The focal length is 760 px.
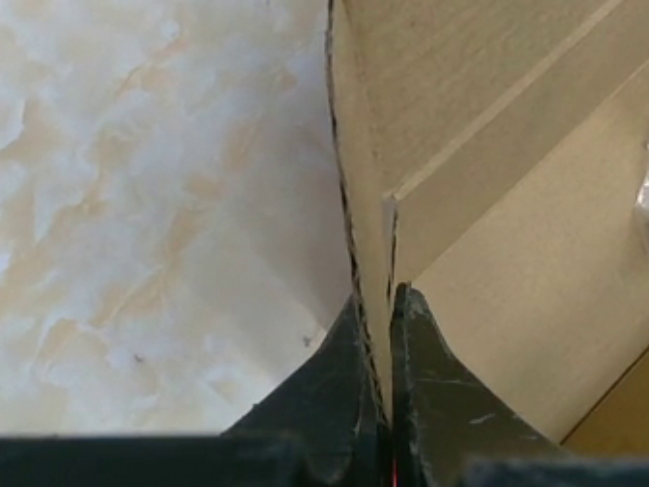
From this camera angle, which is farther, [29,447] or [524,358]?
[524,358]

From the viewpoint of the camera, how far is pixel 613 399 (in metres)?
0.266

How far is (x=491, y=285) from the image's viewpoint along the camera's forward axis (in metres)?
0.262

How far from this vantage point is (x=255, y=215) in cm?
25.6

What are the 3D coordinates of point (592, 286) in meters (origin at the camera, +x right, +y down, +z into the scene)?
(0.098, 0.016, 0.270)

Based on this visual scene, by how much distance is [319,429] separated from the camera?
0.268 feet

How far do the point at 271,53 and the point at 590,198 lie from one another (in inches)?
5.00

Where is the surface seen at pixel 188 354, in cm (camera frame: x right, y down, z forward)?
(-4.3, 3.6, 24.9)

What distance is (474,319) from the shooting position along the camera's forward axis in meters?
0.261

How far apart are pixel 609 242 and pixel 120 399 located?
17.9 cm

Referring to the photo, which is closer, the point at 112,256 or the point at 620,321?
the point at 112,256

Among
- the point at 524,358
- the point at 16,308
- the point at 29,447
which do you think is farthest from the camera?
the point at 524,358

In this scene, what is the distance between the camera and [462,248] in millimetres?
259

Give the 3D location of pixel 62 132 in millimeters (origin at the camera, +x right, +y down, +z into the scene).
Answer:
(-84, -36, 247)

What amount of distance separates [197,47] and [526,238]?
0.433 feet

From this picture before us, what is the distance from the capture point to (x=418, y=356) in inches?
4.16

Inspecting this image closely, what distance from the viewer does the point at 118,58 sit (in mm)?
252

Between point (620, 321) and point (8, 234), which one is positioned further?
point (620, 321)

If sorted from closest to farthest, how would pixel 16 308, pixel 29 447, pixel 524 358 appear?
pixel 29 447, pixel 16 308, pixel 524 358

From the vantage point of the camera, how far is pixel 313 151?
0.858 feet

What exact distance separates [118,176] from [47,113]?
30 millimetres

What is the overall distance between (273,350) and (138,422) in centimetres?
4.7

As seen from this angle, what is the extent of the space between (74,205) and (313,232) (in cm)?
7.7
